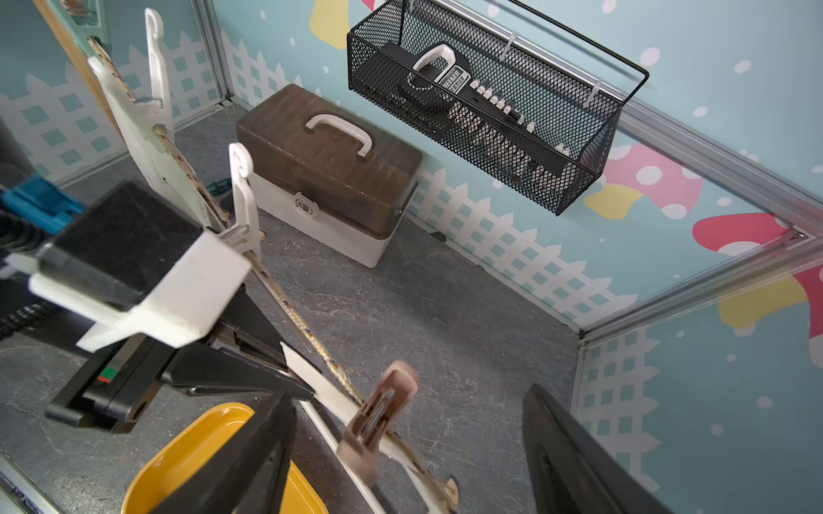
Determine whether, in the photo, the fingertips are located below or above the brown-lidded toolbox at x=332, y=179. Below
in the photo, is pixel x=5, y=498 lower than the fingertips Yes
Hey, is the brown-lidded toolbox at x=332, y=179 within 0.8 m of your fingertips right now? Yes
